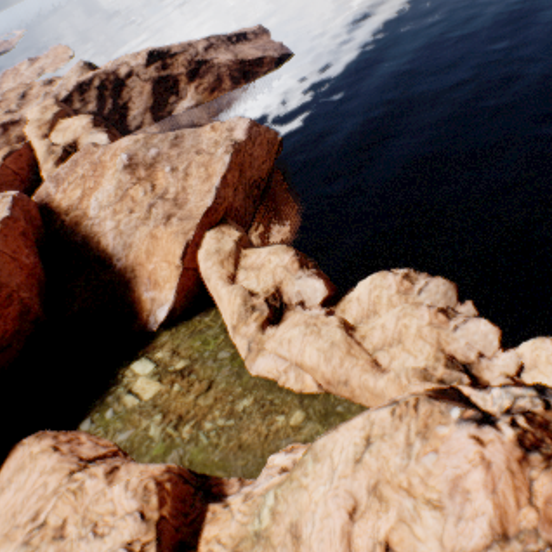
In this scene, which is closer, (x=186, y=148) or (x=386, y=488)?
(x=386, y=488)

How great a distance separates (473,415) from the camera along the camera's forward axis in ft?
70.7

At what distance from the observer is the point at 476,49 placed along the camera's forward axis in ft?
202

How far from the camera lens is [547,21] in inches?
2355

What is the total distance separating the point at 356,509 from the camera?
21174mm

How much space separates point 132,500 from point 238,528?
16.2 feet

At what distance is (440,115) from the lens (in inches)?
2142

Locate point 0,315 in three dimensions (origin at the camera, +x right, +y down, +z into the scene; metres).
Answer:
(-19.74, 2.40, 41.56)

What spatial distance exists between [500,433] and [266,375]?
1820 cm

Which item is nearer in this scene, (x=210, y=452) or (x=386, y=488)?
(x=386, y=488)

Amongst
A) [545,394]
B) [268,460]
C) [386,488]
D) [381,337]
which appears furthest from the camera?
[381,337]

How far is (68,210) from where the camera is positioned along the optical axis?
2370 inches

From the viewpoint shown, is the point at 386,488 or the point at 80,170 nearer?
the point at 386,488

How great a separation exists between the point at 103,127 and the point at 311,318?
50.0m

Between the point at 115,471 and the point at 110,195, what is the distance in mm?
34575

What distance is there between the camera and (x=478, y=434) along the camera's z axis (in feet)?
68.9

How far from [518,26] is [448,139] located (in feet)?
77.8

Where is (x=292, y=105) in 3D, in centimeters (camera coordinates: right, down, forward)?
(218, -2262, 6987)

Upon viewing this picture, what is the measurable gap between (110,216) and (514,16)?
176 feet

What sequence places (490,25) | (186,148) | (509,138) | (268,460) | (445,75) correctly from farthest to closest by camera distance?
(490,25)
(445,75)
(186,148)
(509,138)
(268,460)

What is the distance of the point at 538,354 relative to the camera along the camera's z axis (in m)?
30.3

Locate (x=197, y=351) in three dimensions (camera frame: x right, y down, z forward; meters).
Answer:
(-5.53, 4.91, 41.04)

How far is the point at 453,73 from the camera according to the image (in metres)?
59.5
